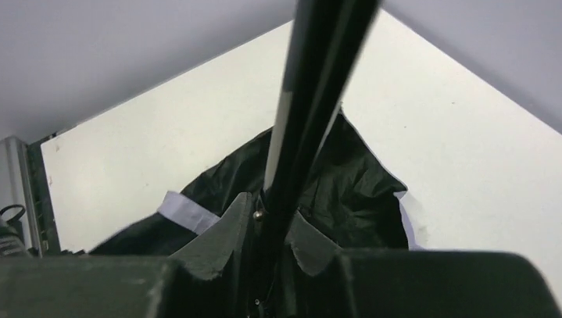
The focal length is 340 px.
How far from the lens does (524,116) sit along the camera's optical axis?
513mm

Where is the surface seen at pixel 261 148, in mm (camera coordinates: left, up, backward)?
(30, 15, -520)

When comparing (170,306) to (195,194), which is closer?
(170,306)

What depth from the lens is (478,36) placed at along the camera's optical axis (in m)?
0.54

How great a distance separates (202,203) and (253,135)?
0.477 ft

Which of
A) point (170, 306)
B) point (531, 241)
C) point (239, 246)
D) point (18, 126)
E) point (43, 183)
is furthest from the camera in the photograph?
point (18, 126)

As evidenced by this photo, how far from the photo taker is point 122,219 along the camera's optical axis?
19.55 inches

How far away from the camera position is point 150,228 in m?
0.43

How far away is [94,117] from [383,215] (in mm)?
536

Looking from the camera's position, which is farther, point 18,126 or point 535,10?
point 18,126

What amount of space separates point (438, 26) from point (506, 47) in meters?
0.12

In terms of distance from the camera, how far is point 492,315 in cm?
3.1

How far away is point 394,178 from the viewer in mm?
465

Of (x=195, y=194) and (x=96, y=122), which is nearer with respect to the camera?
(x=195, y=194)

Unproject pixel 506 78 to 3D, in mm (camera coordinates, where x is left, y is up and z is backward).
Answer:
(-348, 125, -532)

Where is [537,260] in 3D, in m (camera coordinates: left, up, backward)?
(-0.301, -0.120, -0.405)

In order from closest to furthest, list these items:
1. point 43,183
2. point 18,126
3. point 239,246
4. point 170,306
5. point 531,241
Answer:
point 170,306 → point 239,246 → point 531,241 → point 43,183 → point 18,126

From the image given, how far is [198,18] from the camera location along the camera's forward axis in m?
0.64

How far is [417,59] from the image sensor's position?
23.66 inches

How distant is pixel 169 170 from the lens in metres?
0.54

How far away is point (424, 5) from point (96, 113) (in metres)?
0.65

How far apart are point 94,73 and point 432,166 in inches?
23.39
